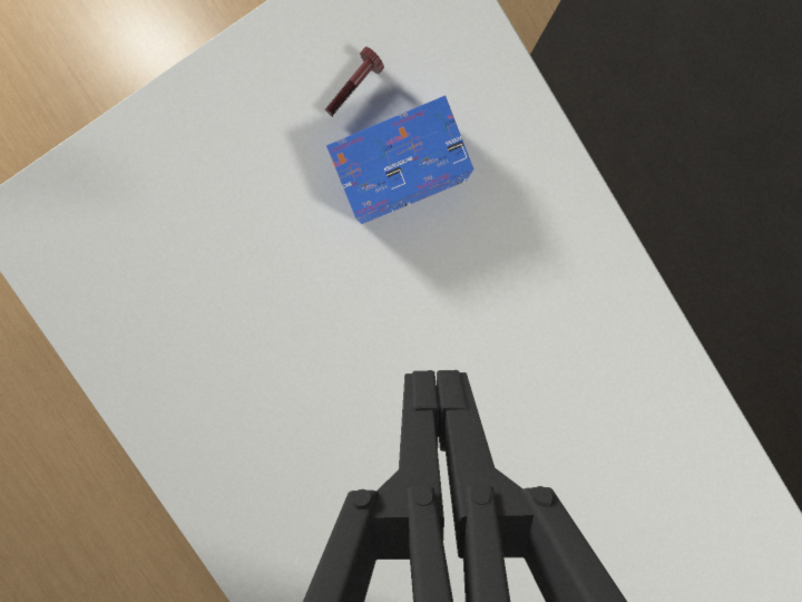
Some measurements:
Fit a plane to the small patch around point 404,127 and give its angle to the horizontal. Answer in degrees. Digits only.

0

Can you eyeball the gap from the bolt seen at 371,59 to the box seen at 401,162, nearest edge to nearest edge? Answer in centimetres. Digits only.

3.4

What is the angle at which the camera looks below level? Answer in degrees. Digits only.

86

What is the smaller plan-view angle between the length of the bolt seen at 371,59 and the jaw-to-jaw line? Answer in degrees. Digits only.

47

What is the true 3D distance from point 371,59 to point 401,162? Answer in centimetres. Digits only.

10.2

